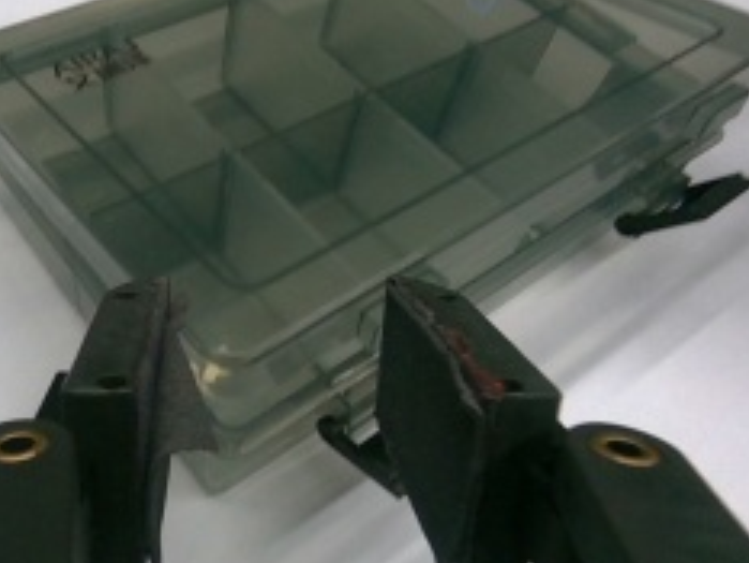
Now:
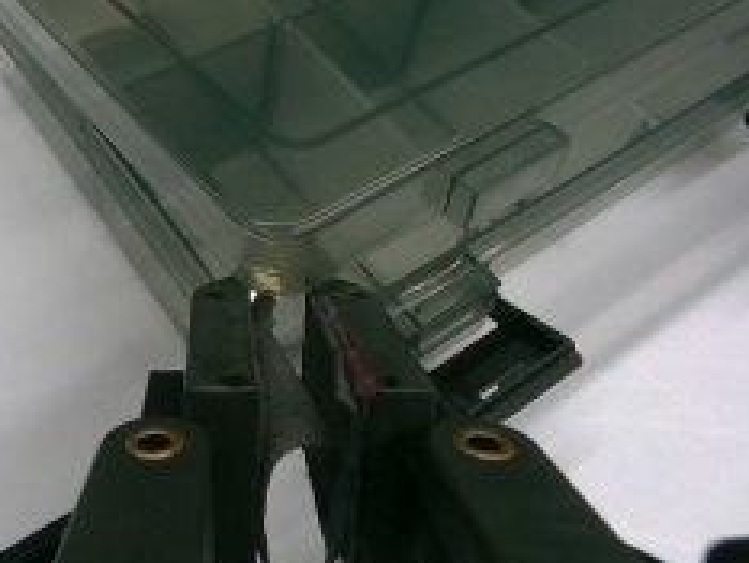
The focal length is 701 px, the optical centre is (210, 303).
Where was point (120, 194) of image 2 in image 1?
[96, 296]
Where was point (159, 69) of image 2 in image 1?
[128, 191]
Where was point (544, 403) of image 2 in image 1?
hidden
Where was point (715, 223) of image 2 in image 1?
[599, 309]
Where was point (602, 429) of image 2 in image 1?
hidden
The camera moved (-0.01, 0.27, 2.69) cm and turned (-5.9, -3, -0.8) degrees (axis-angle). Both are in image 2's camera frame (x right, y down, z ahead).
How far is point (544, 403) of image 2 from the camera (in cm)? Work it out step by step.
In image 1: hidden, so can't triangulate
Depth ~ 15.6 cm
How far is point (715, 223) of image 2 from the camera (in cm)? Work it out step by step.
In image 1: (599, 309)
Lens distortion: small
With the camera's turn undone = (599, 309) rotated by (5.9, 3, 0.8) degrees = (651, 242)
Shift in x = 651 - 715 = -64 px
Pixels from centre = 651 - 210 = 441 px
Depth = (focal length * move right - pixels from centre * move ahead) / shift = (701 * (-0.01) - 441 * 2.69) / (-64) = (-7.01 - 1186.29) / (-64) = -1193.3 / (-64) = 18.6 cm
